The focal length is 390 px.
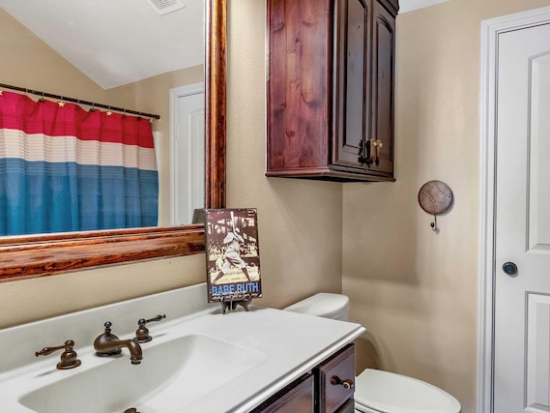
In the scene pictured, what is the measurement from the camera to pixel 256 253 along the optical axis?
55.7 inches

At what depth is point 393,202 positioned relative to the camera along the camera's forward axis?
2.16 metres

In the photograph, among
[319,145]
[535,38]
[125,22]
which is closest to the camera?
[125,22]

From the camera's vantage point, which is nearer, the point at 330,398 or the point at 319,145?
the point at 330,398

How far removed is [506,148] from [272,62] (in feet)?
3.94

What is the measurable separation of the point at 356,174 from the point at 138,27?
1006 millimetres

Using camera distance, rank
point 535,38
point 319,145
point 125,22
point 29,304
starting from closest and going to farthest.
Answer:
1. point 29,304
2. point 125,22
3. point 319,145
4. point 535,38

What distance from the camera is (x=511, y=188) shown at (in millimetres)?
1839

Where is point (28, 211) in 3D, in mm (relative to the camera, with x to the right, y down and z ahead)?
(-598, 12, 942)

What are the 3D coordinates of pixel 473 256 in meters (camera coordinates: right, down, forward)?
(1.00, 0.25, 1.93)

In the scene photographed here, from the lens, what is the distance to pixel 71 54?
103 centimetres

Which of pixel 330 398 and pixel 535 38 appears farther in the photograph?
pixel 535 38

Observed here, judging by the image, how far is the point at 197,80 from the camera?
4.51 feet

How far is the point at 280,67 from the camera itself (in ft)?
5.23

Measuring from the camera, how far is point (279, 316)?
1.30 metres

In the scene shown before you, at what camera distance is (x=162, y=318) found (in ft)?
3.86

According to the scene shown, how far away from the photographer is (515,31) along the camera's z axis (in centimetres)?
181

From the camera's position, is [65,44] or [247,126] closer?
[65,44]

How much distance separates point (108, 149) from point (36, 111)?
0.66 feet

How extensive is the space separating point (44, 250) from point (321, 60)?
113 cm

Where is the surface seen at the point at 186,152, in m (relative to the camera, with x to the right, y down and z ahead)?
(-0.31, -0.19, 1.33)

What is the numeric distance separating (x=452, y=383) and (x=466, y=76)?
1.58 m

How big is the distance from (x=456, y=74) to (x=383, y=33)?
0.44m
